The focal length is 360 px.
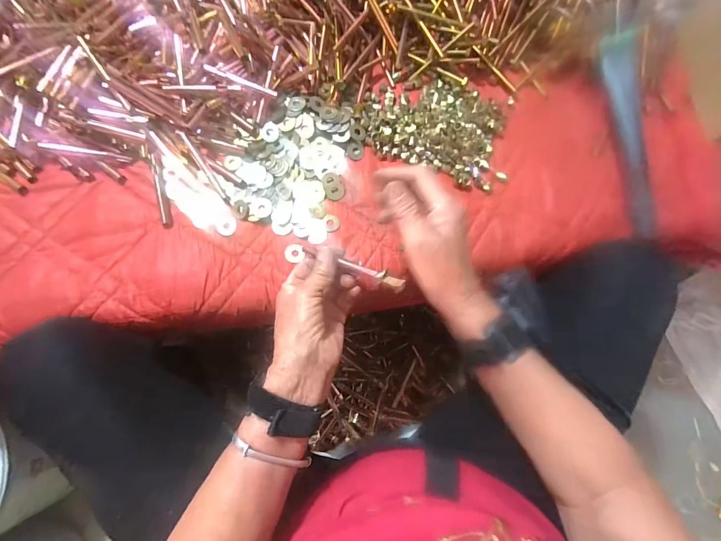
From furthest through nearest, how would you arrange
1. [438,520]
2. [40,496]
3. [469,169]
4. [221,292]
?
[40,496]
[469,169]
[221,292]
[438,520]

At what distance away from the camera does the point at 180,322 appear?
399 millimetres

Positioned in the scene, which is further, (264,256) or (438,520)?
(264,256)

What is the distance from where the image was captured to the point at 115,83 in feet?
1.292

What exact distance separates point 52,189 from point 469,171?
489 millimetres

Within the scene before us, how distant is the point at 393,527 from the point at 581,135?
0.496 m

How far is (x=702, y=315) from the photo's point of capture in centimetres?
84.9

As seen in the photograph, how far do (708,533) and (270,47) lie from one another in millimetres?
1197

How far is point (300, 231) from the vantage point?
0.408m

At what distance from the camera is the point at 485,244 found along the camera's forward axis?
41.9 cm

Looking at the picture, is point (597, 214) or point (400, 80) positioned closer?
point (597, 214)

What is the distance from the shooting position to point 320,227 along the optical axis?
16.20 inches

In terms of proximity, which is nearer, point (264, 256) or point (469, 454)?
point (264, 256)

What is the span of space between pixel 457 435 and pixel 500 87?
59.6 centimetres

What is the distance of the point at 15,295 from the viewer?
380 millimetres

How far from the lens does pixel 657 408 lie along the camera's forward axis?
0.811m

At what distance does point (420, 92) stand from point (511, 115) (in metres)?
0.124

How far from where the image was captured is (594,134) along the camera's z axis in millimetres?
463

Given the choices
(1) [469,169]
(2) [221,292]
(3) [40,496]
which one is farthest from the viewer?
(3) [40,496]

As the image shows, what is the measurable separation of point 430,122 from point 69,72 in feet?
1.348

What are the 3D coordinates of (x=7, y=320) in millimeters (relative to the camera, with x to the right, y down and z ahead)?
(-369, 53, 371)

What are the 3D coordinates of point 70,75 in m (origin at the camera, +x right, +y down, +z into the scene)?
(-0.320, -0.215, 0.392)

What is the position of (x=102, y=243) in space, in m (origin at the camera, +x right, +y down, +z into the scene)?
(-0.290, -0.030, 0.400)
